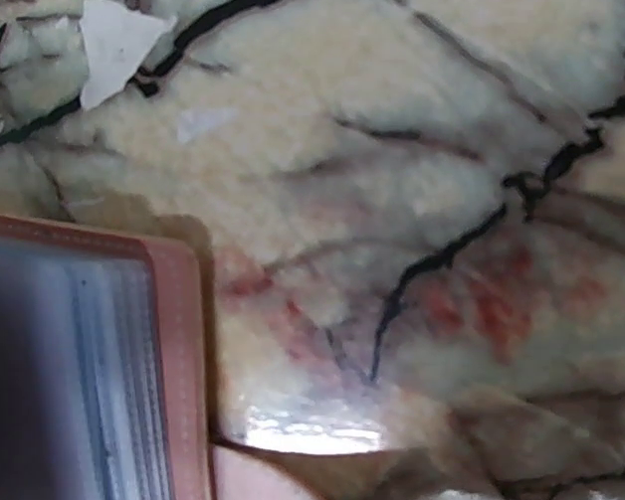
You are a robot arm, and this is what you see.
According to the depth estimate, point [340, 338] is 121 mm from the camera.
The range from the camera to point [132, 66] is 126 mm.
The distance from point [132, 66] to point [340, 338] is 66 mm.
